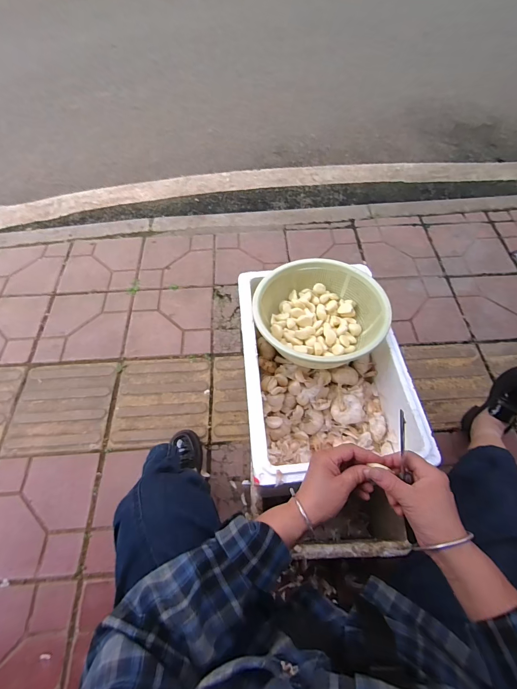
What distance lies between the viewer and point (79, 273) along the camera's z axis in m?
1.251

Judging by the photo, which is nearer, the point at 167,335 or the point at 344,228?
the point at 167,335

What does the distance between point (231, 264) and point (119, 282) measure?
0.438 m

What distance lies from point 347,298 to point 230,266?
0.697 m

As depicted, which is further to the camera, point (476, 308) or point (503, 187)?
point (503, 187)

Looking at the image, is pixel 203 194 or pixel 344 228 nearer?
pixel 344 228

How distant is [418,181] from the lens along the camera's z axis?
163.4 cm

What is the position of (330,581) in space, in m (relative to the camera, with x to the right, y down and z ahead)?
(0.178, 0.584, 0.723)

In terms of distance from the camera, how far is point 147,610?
30.4 centimetres

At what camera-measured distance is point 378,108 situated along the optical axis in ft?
6.772

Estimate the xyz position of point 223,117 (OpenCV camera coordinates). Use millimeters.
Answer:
(-200, -1316, 1890)

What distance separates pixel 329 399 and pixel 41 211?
1.707 m

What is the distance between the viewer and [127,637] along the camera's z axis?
0.922 feet

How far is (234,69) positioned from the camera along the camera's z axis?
2.101 metres

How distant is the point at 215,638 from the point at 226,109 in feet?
7.724

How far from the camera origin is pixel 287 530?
350mm

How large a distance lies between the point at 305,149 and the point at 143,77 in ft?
3.873

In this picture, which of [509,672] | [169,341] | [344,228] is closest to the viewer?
[509,672]

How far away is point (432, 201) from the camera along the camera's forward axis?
1527 millimetres

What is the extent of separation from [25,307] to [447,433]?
1.512 m

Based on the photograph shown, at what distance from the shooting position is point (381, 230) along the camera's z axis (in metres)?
1.348

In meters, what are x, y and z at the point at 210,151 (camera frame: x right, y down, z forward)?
(-0.259, -1.053, 1.768)

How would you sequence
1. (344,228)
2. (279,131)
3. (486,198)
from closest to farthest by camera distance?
(344,228) → (486,198) → (279,131)
